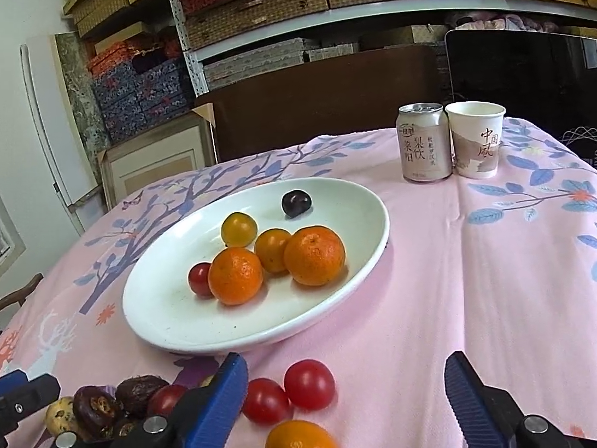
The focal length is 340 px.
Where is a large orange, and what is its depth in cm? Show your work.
Location: (313, 251)
Edge pixels: (290, 273), (339, 237)
Size in the image = √((339 - 290)² + (273 - 237)²) = 61 px
True size ≈ 4.5 cm
Distance = focal length · true size / size in the image = 340 · 4.5 / 61 = 25.1 cm
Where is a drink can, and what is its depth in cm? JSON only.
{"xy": [422, 123], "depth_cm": 35.2}
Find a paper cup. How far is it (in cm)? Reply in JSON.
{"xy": [474, 123], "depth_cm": 32.8}
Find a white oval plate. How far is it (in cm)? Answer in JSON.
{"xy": [161, 308], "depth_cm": 27.6}
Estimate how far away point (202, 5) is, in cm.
80.1
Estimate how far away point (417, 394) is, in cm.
18.3
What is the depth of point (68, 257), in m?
0.447
